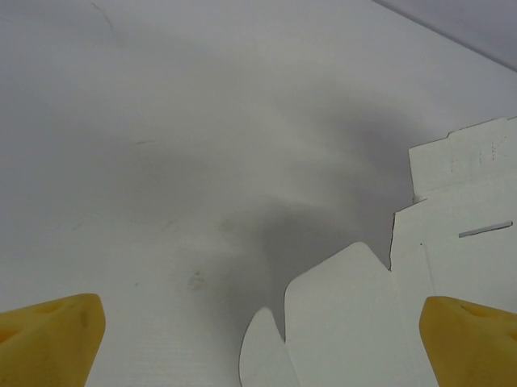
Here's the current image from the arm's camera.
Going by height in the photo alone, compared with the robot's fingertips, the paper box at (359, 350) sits lower.
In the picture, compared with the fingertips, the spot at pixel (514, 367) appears lower.
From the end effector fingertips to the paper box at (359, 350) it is 0.141 metres.
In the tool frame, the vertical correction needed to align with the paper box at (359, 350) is 0.106 metres down.
